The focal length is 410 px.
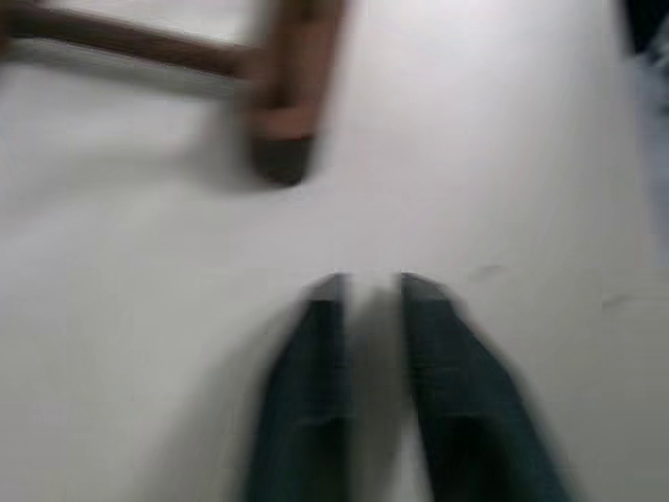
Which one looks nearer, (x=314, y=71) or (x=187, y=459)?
(x=187, y=459)

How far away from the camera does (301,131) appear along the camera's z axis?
0.102 meters

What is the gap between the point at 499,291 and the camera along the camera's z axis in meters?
0.108

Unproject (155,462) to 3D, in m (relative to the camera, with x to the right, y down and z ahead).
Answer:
(-0.035, 0.041, 0.079)

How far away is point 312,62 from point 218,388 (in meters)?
0.087

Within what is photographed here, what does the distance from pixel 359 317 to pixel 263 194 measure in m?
0.043

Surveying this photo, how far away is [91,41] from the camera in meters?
0.116

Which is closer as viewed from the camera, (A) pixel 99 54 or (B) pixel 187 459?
(B) pixel 187 459

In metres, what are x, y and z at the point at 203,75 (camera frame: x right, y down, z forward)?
(-0.040, -0.055, 0.127)

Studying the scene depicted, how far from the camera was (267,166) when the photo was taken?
0.370 ft

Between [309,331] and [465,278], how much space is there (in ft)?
0.171

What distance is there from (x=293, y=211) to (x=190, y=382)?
1.97 inches

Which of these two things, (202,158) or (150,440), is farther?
(202,158)

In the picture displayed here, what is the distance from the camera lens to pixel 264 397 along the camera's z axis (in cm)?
6.7

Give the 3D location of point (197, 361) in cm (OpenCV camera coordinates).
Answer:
(-3.0, 2.4, 9.0)

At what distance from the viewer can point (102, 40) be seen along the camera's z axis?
11.6 cm

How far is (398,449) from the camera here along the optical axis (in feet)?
0.270

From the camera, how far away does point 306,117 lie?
0.104m

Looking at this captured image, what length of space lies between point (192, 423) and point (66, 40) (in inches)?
4.42

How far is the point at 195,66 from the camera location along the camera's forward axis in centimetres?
12.0
